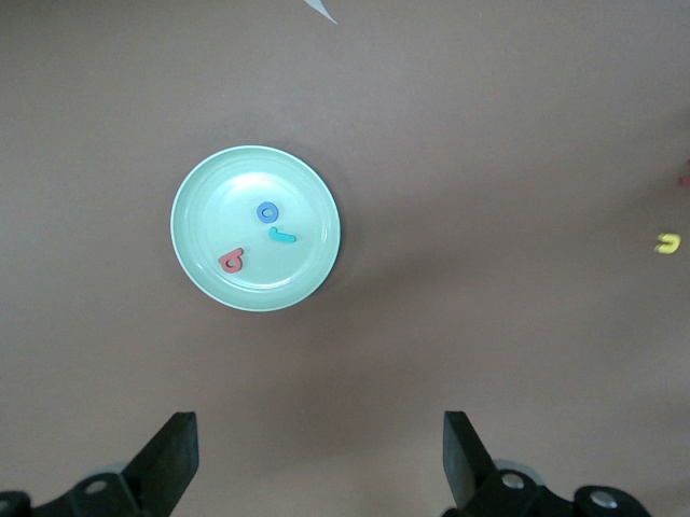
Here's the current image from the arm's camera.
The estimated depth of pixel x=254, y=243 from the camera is 51.2 cm.
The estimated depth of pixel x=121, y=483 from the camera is 10.5 cm.
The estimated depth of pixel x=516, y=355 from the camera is 57.2 cm.
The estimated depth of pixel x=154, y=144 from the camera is 48.6 cm.
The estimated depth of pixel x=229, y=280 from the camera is 51.8 cm.
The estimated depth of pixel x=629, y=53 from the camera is 48.4 cm.
